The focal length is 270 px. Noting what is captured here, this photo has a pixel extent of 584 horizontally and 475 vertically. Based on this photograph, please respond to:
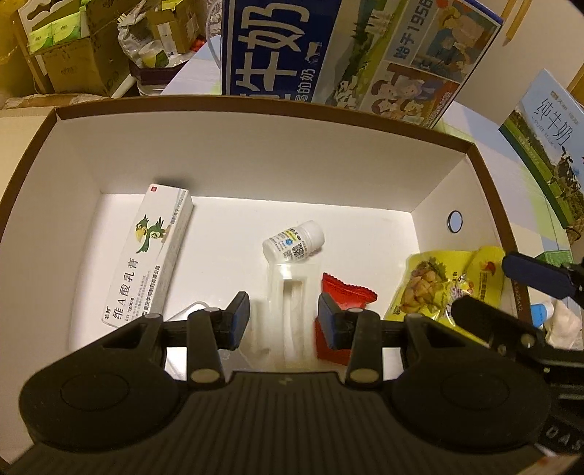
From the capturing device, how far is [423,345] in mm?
69

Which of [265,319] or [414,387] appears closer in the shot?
[414,387]

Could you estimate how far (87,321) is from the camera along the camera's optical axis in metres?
0.18

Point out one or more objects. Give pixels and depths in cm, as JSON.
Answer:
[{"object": "red candy", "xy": [343, 292], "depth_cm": 20.3}, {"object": "blurred white clip", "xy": [288, 303], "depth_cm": 21.8}, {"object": "white box", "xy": [256, 154], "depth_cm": 19.8}, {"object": "ointment carton", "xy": [148, 256], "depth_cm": 18.9}, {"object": "small white bottle", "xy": [294, 243], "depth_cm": 21.5}]

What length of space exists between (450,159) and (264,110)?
0.520 ft

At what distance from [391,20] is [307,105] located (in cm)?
13.3

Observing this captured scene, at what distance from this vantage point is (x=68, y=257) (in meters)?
0.17

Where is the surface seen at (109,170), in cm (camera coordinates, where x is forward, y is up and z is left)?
(20.1, 5.4, 15.6)

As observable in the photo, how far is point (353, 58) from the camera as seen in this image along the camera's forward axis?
0.21 metres

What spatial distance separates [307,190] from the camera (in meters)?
0.24

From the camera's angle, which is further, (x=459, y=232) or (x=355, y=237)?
(x=355, y=237)

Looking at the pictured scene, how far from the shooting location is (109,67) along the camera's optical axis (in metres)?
0.68

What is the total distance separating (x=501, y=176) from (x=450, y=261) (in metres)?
0.32

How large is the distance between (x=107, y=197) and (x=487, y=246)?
343 millimetres

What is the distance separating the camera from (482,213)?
0.17m

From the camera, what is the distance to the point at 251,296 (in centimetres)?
21.6

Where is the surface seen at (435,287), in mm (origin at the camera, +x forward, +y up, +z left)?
(188, -44, -118)

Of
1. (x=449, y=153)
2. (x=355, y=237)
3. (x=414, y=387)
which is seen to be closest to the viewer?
(x=414, y=387)
